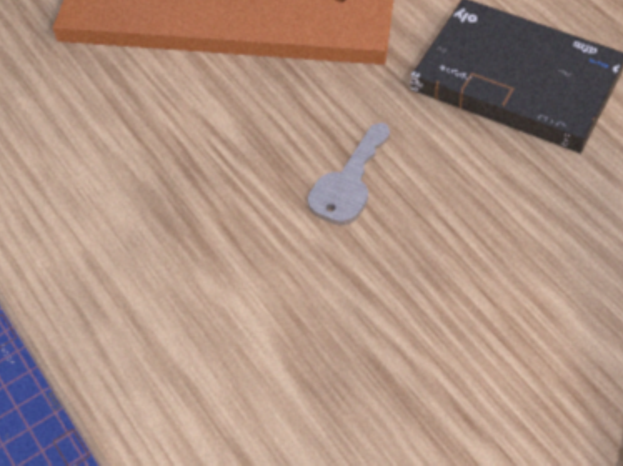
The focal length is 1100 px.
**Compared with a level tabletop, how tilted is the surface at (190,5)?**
Approx. 0°

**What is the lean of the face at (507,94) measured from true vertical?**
Approx. 90°

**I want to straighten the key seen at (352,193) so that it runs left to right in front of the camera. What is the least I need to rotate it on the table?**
Approx. 62°

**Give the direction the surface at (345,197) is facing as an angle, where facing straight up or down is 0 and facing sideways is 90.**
Approx. 0°

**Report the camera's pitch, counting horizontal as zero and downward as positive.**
Approx. 56°

